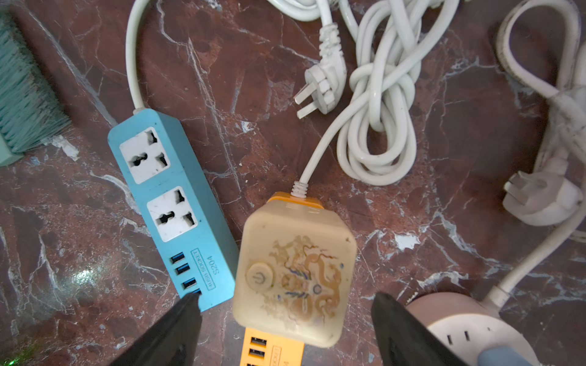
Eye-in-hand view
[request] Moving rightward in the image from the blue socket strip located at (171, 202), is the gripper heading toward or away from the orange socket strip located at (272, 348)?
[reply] toward
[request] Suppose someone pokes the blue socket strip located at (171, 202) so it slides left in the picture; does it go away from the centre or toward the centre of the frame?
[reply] away from the centre
